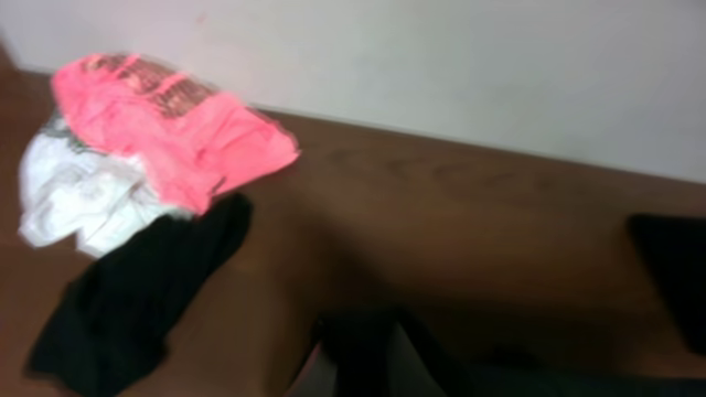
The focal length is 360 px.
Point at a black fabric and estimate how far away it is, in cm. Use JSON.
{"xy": [99, 347], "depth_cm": 36.9}
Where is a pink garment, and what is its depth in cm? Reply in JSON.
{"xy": [138, 110], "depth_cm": 59.5}
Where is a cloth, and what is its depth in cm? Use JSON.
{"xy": [86, 193], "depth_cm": 50.8}
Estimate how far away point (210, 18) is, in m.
0.58
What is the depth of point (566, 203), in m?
0.73
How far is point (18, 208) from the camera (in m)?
0.51
